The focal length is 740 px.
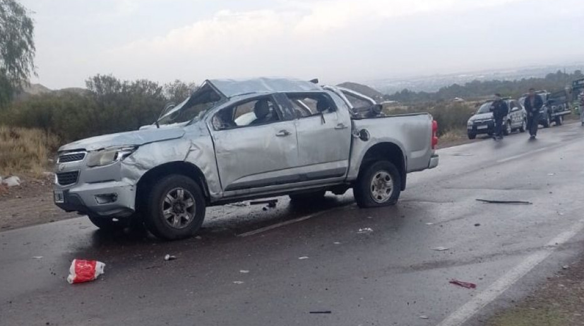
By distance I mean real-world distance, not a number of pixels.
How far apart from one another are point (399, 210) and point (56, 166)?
493cm

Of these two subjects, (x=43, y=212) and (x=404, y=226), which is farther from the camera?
(x=43, y=212)

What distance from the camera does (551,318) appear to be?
5675mm

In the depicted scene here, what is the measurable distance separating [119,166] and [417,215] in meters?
4.28

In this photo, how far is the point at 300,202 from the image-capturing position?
1217 cm

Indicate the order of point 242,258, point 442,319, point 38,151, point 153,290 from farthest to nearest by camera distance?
1. point 38,151
2. point 242,258
3. point 153,290
4. point 442,319

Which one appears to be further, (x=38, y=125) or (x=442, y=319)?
(x=38, y=125)

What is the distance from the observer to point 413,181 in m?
14.5

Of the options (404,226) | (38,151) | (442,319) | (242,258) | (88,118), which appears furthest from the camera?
(88,118)

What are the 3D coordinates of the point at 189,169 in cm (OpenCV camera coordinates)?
(-128, 9, 920)

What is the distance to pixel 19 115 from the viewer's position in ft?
91.2

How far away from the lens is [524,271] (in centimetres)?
704

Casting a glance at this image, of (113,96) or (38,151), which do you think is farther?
(113,96)

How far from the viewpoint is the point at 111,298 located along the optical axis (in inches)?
262

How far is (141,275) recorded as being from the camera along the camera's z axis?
751cm

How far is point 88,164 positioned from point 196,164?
1.28 m

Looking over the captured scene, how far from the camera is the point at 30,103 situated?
2860 centimetres

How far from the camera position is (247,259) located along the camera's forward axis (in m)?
8.06

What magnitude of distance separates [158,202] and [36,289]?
2.01 m

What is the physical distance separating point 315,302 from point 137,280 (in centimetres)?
202

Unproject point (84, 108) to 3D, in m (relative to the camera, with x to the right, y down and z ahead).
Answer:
(-7.63, -2.02, 27.12)

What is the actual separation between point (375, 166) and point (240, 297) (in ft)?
16.6

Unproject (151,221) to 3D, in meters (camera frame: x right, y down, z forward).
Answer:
(-1.68, 0.71, 8.85)
